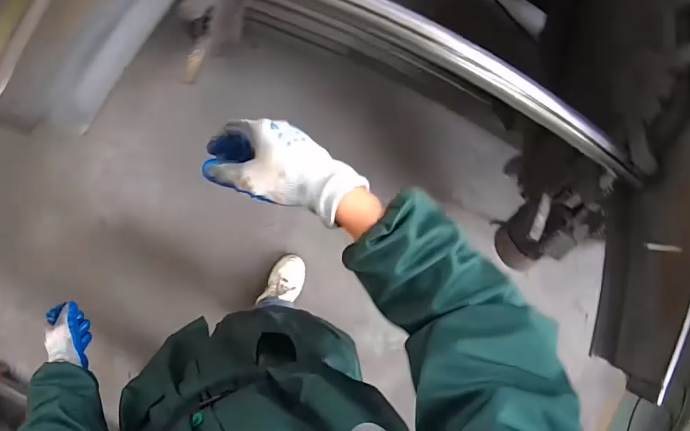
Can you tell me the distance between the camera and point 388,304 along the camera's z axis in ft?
1.360

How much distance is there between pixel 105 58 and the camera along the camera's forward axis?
505 millimetres

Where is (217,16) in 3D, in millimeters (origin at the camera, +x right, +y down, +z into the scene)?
(-232, -395, 775)

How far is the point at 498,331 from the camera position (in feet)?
1.114

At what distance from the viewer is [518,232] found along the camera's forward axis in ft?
3.943

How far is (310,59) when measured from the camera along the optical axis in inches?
50.92

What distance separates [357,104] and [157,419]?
42.68 inches

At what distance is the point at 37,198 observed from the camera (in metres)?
1.147

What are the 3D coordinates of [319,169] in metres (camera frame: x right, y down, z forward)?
(-0.022, -0.040, 0.387)

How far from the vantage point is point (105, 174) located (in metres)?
1.211

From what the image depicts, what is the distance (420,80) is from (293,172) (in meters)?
0.984

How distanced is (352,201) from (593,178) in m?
0.667

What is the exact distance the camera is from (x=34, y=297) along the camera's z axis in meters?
1.154

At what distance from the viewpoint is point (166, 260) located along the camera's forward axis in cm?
125.8

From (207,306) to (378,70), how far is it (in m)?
0.894

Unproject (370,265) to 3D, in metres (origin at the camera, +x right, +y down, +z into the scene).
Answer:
(0.022, 0.044, 0.388)
